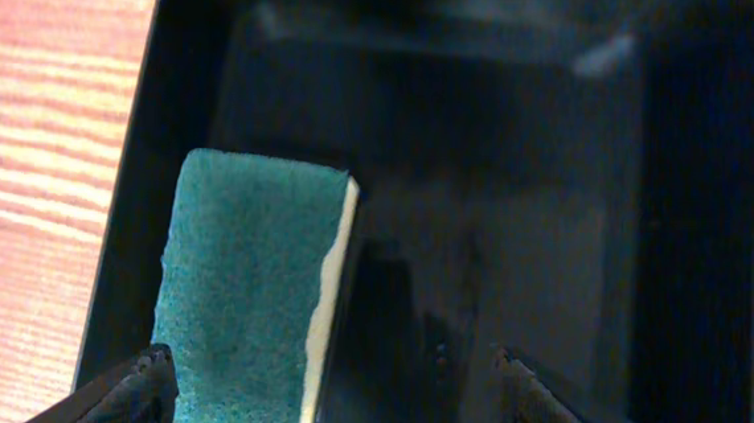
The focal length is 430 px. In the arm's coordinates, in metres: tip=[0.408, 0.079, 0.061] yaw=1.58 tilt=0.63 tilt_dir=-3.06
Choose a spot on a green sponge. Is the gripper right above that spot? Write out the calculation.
Green sponge: pixel (254, 296)
Going straight down, the gripper lands at: (340, 338)
Offset right in the image ≈ -0.023 m
Offset up in the image ≈ 0.016 m
Image right, in the arm's axes = (cos(yaw), sin(yaw)) = (cos(1.58), sin(1.58)) = (-0.009, 1.000)
Image up, in the arm's axes = (-sin(yaw), cos(yaw)) = (-1.000, -0.009)
Move = offset right · image right + offset up · image up = -0.023 · (-0.009, 1.000) + 0.016 · (-1.000, -0.009) = (-0.016, -0.023) m
Goal = tip + move = (0.408, 0.079) + (-0.016, -0.023) = (0.392, 0.056) m
Length of the move = √((-0.016)² + (-0.023)²) = 0.028 m
Lined up (within 0.02 m)? 0.028 ≥ 0.02, so no
